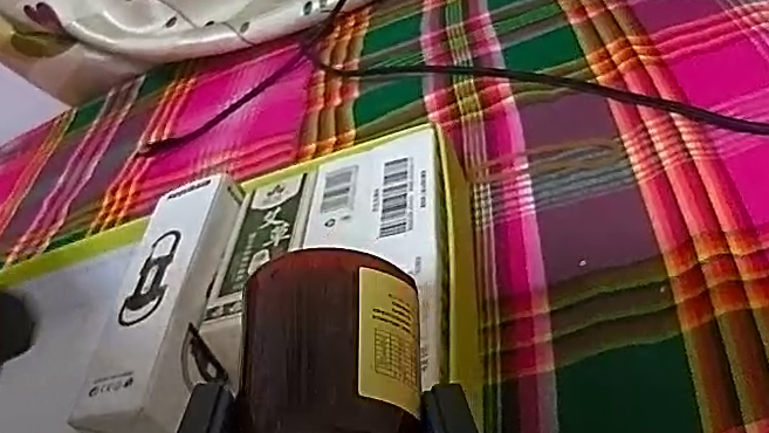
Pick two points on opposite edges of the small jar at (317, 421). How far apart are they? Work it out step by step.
Actual span ≈ 2.8 cm
Endpoints: (239, 421), (419, 421)
Span in the image = 419 − 239 = 180 px
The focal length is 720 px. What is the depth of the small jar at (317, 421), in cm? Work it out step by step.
Depth = focal length × actual span / span in the image = 720 × 2.8 / 180 = 11.2 cm
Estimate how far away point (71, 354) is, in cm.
29.4
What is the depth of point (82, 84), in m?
0.567
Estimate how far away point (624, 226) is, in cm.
21.4
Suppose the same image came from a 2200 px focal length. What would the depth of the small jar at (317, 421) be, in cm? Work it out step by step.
Depth = focal length × actual span / span in the image = 2200 × 2.8 / 180 = 34.2 cm
